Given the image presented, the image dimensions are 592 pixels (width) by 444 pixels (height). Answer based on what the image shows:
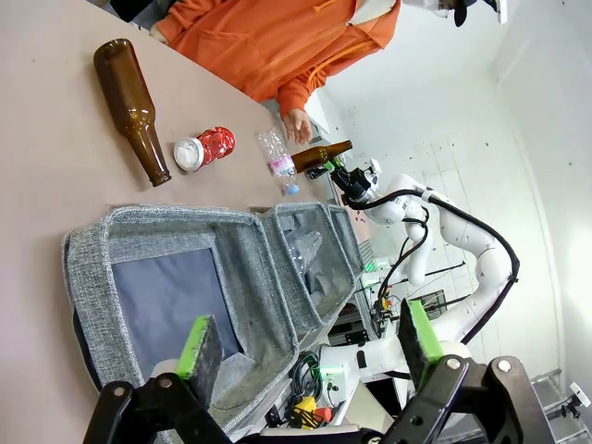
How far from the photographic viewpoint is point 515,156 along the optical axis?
3031 mm

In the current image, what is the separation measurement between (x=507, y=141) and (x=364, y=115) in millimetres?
1640

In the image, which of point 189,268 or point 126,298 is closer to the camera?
point 126,298

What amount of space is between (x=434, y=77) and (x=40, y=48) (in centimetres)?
362.2

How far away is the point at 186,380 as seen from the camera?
0.097m

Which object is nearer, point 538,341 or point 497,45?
point 497,45

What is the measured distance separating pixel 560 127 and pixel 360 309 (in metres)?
2.238

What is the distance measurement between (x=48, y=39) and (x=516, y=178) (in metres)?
3.876

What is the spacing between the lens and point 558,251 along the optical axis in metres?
2.817

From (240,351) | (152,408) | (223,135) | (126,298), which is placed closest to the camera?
(152,408)

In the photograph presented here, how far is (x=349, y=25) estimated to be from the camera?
0.831 meters

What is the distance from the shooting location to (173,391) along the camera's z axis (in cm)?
8.8

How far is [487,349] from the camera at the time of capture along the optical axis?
10.997 feet

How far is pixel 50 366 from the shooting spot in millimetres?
206

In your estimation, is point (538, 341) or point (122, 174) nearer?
point (122, 174)

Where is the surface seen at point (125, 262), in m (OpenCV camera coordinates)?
(-0.179, 0.037, 0.320)

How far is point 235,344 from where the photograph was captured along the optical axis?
0.461 m

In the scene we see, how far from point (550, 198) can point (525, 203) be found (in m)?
0.362

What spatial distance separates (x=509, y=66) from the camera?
8.202 feet

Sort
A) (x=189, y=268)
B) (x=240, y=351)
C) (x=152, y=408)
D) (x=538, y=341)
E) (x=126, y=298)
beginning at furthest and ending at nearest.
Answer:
(x=538, y=341) → (x=240, y=351) → (x=189, y=268) → (x=126, y=298) → (x=152, y=408)

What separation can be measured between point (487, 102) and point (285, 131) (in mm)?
3137

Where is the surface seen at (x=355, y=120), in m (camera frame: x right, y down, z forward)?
(0.676, -1.212, 3.653)

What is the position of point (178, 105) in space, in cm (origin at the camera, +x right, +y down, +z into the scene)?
(-19.3, -19.9, 50.5)
